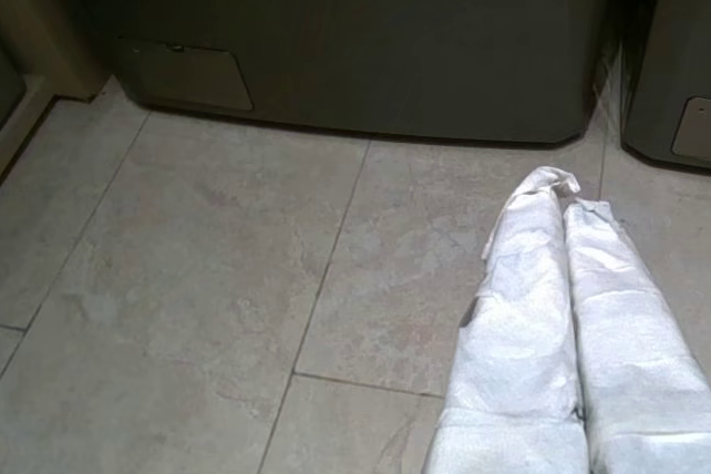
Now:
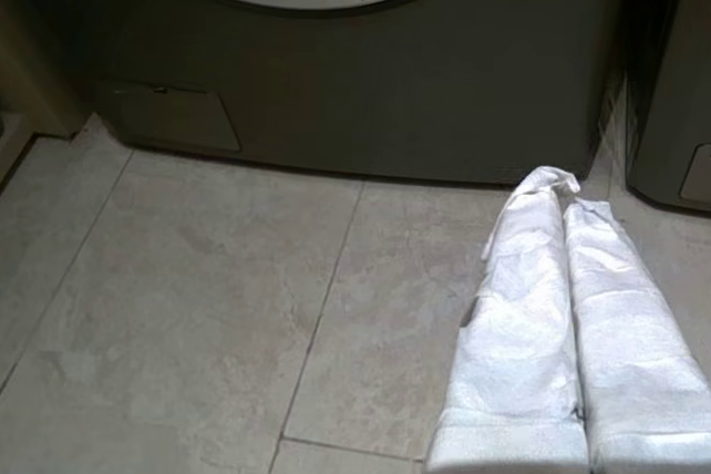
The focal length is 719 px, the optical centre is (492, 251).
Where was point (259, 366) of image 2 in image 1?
[271, 308]
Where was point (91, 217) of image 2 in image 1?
[110, 173]
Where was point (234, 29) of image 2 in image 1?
out of view
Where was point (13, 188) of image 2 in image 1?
[36, 146]
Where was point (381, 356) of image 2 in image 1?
[387, 299]
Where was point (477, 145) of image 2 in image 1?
[479, 102]
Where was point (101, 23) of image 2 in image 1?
out of view
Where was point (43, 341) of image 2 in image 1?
[66, 286]
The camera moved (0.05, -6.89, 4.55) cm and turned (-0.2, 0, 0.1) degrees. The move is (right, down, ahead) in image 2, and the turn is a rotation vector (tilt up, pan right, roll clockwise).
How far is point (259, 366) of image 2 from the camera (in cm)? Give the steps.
In image 1: (271, 308)
Lens distortion: small
Without the rotation = (271, 308) rotated by (0.2, 0, -0.1) degrees = (271, 306)
Disparity in y = 306 - 366 = -60 px
Pixels from centre = 306 - 251 = 55 px
Depth = (focal length × move down - pixels from centre × move ahead) / disparity = (719 × (-6.89) - 55 × 4.55) / (-60) = (-4953.91 - 250.25) / (-60) = -5204.16 / (-60) = 86.7 cm
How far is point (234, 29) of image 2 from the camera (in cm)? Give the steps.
In image 1: out of view, so can't triangulate
Estimated depth ≈ 79.0 cm
